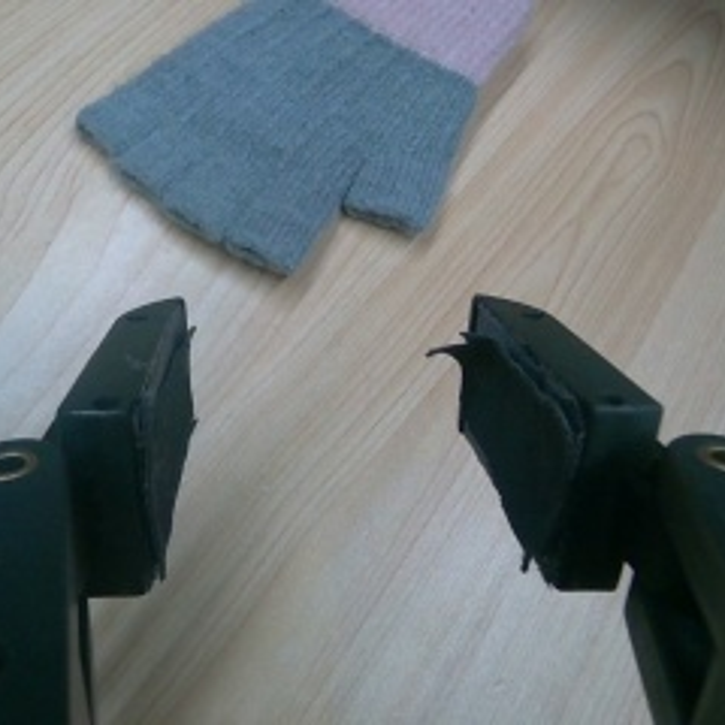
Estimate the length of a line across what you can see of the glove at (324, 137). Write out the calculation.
True size ≈ 12.8 cm
Edges: (86, 137), (460, 137)
Size in the image = 460 − 86 = 374 px
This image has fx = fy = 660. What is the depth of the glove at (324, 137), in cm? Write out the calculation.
Depth = focal length × true size ÷ size in the image = 660 × 12.8 ÷ 374 = 22.6 cm
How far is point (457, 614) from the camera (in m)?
0.171
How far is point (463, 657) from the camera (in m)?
0.167
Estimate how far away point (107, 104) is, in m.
0.218
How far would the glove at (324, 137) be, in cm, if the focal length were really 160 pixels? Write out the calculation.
Depth = focal length × true size ÷ size in the image = 160 × 12.8 ÷ 374 = 5.5 cm
